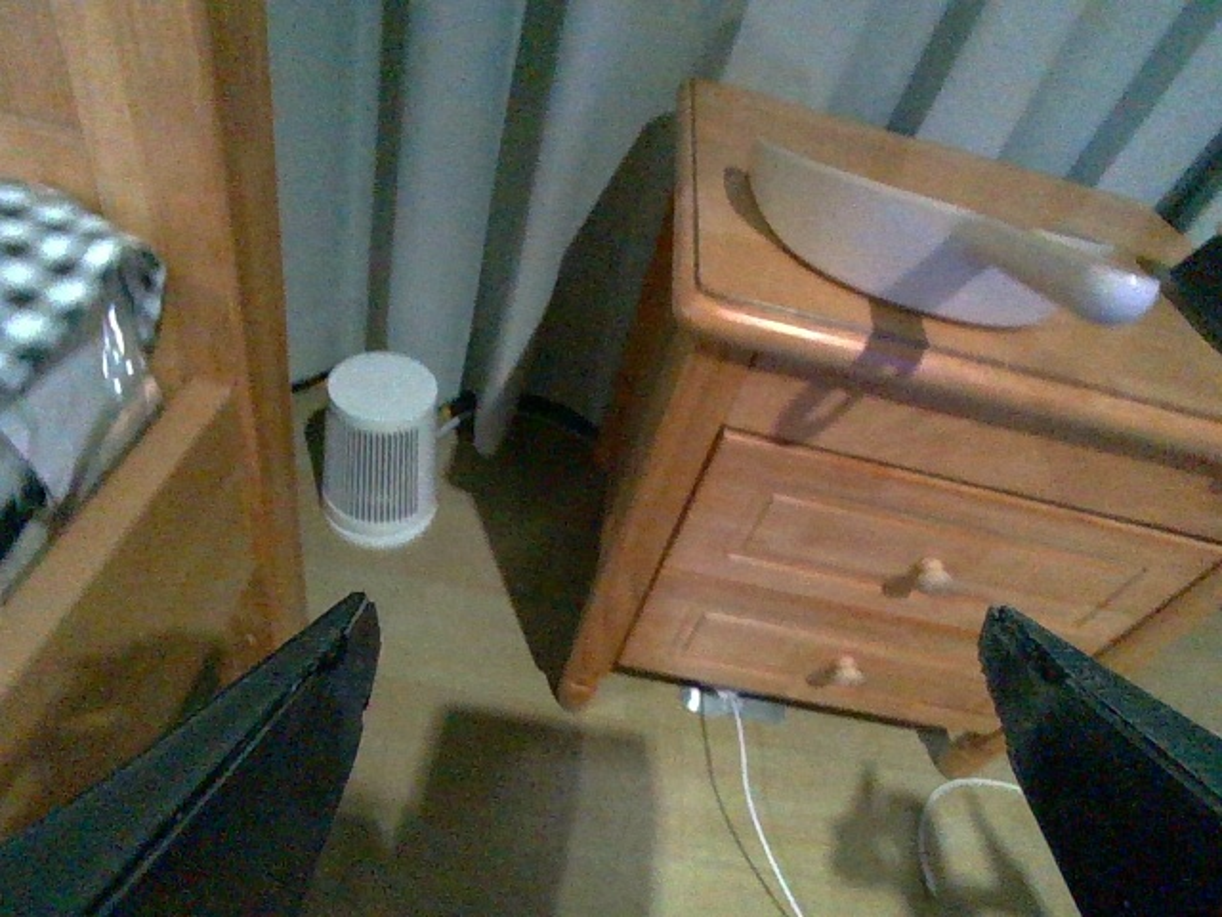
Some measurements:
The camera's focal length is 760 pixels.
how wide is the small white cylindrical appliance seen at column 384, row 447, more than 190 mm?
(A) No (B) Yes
(A) No

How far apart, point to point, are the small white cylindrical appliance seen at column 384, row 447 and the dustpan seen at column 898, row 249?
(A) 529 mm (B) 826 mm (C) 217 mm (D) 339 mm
(A) 529 mm

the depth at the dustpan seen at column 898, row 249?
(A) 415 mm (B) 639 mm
(A) 415 mm

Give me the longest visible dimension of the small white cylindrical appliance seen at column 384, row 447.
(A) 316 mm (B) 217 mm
(B) 217 mm

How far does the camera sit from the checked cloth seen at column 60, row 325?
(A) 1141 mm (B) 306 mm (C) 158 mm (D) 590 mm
(B) 306 mm

